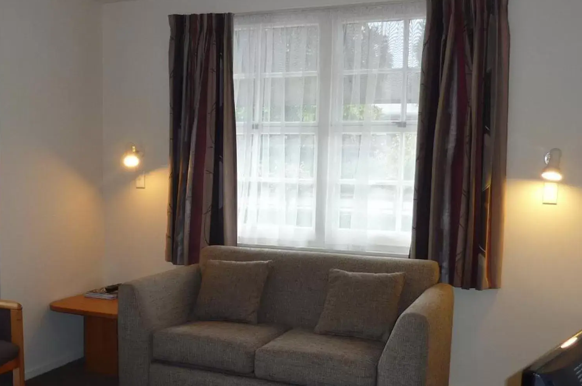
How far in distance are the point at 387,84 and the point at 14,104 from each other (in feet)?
7.58

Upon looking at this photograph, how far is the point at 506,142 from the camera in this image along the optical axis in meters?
4.10

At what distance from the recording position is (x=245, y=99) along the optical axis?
181 inches

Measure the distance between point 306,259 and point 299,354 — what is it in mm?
880

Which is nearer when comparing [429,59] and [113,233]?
[429,59]

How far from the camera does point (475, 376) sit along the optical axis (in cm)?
423

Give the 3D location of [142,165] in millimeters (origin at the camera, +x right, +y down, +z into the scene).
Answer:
(-1085, -202, 4908)

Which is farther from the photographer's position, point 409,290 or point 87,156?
point 87,156

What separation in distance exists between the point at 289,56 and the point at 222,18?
53 centimetres

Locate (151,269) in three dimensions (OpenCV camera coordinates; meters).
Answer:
(-1.03, 0.56, 4.93)

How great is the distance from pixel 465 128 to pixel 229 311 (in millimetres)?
1743

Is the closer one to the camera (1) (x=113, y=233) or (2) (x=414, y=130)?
(2) (x=414, y=130)

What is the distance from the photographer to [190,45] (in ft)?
15.2

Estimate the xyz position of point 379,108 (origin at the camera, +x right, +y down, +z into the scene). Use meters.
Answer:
(0.54, -0.52, 4.33)

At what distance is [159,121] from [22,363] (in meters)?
2.10

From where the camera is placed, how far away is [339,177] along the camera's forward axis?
443cm

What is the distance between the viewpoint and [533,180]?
4110 millimetres

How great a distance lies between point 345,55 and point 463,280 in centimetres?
157

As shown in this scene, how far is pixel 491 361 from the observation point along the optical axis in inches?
165

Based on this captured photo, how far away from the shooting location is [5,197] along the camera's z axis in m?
4.06

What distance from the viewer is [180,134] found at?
4.68 metres
